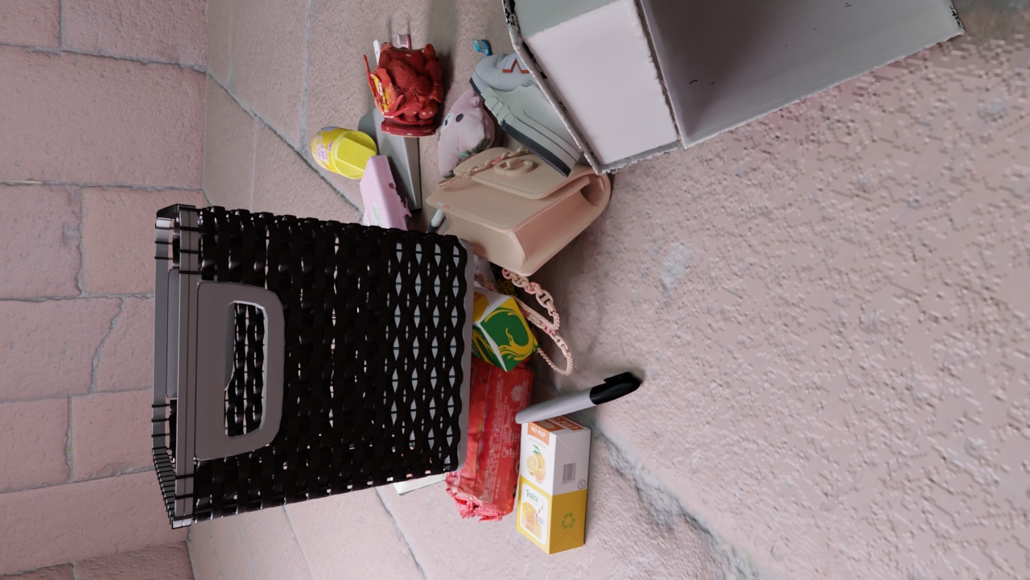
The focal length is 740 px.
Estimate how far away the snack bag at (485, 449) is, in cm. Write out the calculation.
Edge pixels: (498, 367), (474, 517)
Physical size ~ 15.4 cm
Apparent size = sqrt((498 - 474)**2 + (517 - 367)**2) = 152 px
Depth = focal length * physical size / apparent size = 740 * 15.4 / 152 = 75.0 cm
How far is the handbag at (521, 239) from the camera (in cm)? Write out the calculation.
Edge pixels: (547, 164), (548, 365)
Physical size ~ 19.7 cm
Apparent size = sqrt((548 - 547)**2 + (365 - 164)**2) = 201 px
Depth = focal length * physical size / apparent size = 740 * 19.7 / 201 = 72.5 cm
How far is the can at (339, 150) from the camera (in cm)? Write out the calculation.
Edge pixels: (310, 153), (377, 153)
Physical size ~ 9.7 cm
Apparent size = 377 - 310 = 67 px
Depth = focal length * physical size / apparent size = 740 * 9.7 / 67 = 107.1 cm
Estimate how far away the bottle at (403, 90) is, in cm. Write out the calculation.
Edge pixels: (404, 47), (404, 136)
Physical size ~ 11.0 cm
Apparent size = 136 - 47 = 89 px
Depth = focal length * physical size / apparent size = 740 * 11.0 / 89 = 91.5 cm
